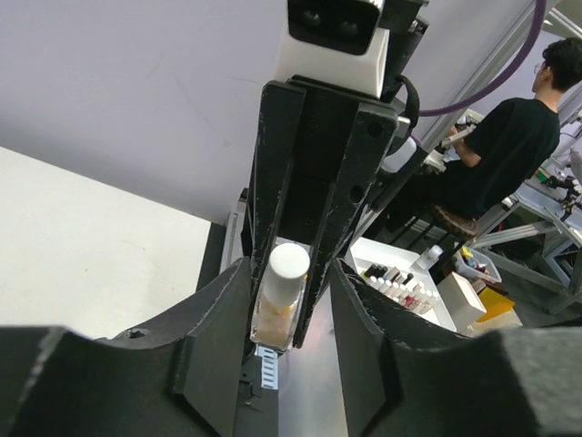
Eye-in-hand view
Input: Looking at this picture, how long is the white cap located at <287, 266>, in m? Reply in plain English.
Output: It's 0.028 m long.
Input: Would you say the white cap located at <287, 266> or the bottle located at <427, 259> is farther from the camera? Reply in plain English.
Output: The bottle sits farther back.
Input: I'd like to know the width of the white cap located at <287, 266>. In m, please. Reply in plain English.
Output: Best guess: 0.015 m.
